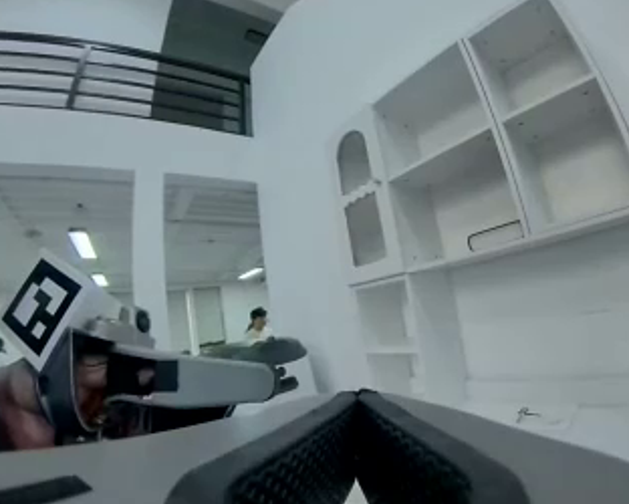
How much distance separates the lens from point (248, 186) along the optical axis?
2483 mm

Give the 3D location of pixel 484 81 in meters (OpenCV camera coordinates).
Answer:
(0.458, -0.473, 0.686)

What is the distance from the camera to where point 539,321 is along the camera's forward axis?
804mm

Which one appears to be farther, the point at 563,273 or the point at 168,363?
the point at 563,273

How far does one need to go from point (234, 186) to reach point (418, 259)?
6.029 ft

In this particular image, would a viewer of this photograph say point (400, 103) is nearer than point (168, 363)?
No

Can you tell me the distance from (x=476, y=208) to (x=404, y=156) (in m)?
0.336

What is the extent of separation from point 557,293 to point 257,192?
2266mm

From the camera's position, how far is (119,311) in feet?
0.691

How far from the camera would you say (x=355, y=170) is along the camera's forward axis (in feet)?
4.022

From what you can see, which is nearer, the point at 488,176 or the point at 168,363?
the point at 168,363

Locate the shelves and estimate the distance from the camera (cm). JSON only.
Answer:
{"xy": [523, 182], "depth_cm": 62.2}

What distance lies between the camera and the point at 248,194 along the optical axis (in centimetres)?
260.5

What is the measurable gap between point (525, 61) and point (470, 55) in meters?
0.262

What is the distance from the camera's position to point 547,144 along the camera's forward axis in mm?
742

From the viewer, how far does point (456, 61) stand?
32.46 inches

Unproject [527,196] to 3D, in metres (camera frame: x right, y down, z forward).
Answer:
(0.507, -0.132, 0.615)

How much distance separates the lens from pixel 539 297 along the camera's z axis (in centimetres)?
80.6
